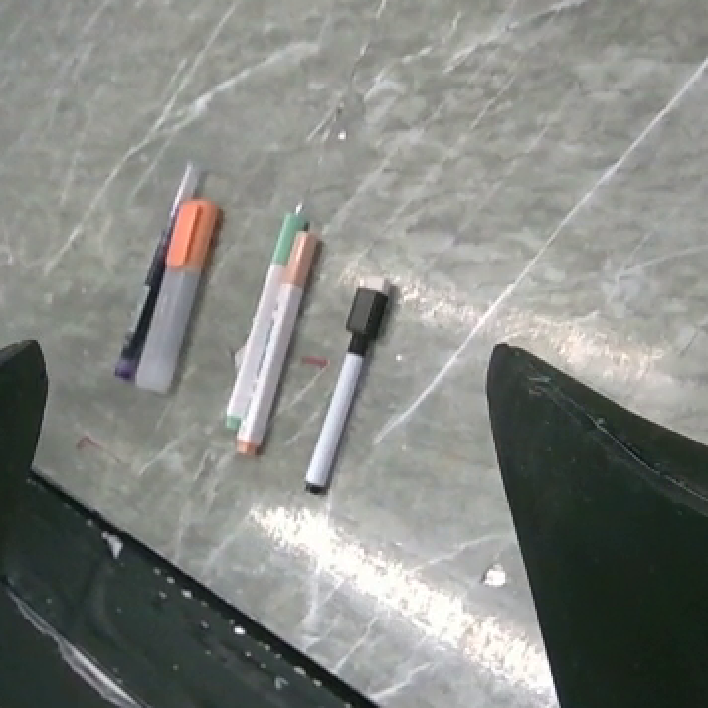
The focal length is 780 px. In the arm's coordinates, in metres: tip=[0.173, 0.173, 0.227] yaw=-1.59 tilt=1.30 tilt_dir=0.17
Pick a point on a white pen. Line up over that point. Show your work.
White pen: at (368, 307)
Spot straight below the gripper: (583, 476)
Offset right in the image ≈ -0.091 m
Offset up in the image ≈ 0.086 m
Image right, in the arm's axes = (cos(yaw), sin(yaw)) = (cos(-1.59), sin(-1.59)) = (-0.019, -1.000)
Image up, in the arm's axes = (-sin(yaw), cos(yaw)) = (1.000, -0.019)
Move = offset right * image right + offset up * image up = -0.091 * (-0.019, -1.000) + 0.086 * (1.000, -0.019) = (0.088, 0.089) m
Target = tip + move = (0.173, 0.173) + (0.088, 0.089) = (0.261, 0.262) m
Length of the move = sqrt(0.088^2 + 0.089^2) = 0.125 m
Lined up to begin with (within 0.02 m)? 0.125 >= 0.02, so no
